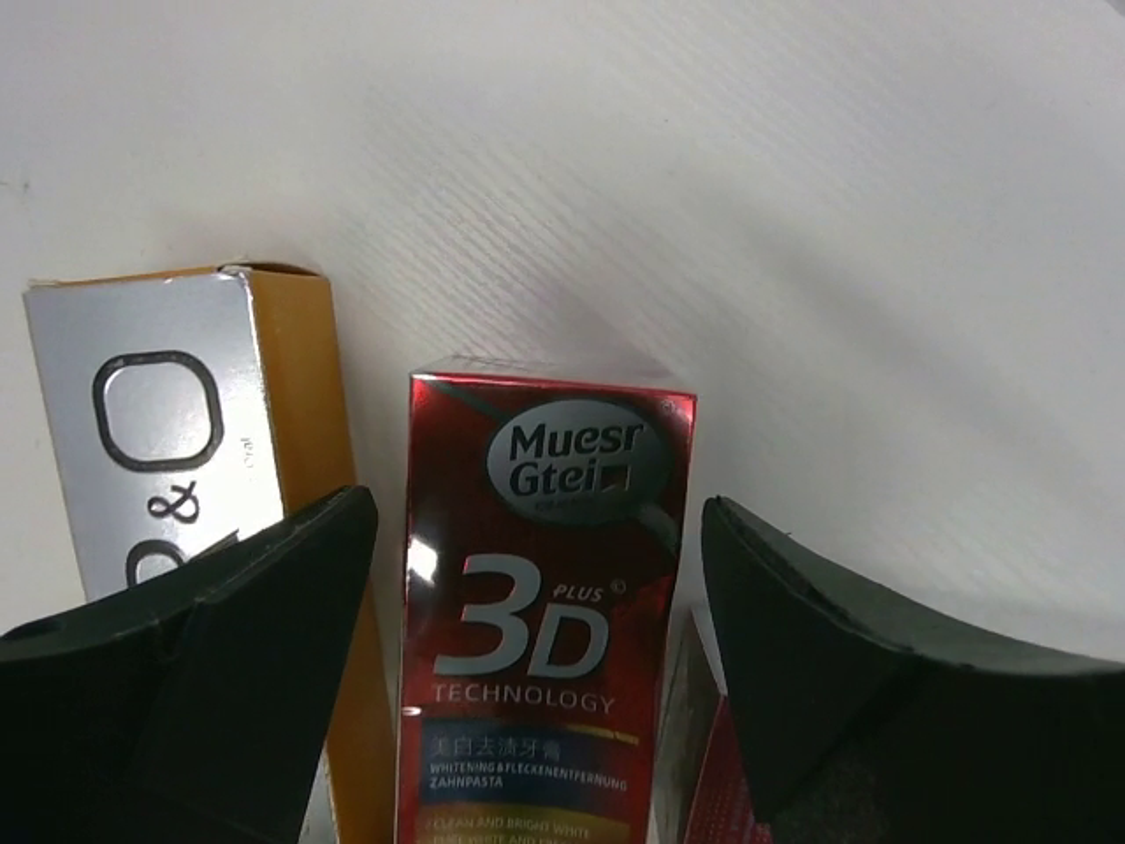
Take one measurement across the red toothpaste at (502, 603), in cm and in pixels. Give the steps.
True size: about 5.4 cm
Edge pixels: (406, 600), (666, 609)
Size in the image = sqrt((666 - 406)^2 + (609 - 600)^2) = 260 px
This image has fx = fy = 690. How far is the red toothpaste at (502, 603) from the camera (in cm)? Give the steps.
Depth = focal length * true size / size in the image = 690 * 5.4 / 260 = 14.3 cm
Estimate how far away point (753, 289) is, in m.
0.168
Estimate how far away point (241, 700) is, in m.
0.090
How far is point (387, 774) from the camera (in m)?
0.182
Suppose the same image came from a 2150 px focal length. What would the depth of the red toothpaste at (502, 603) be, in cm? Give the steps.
Depth = focal length * true size / size in the image = 2150 * 5.4 / 260 = 44.7 cm
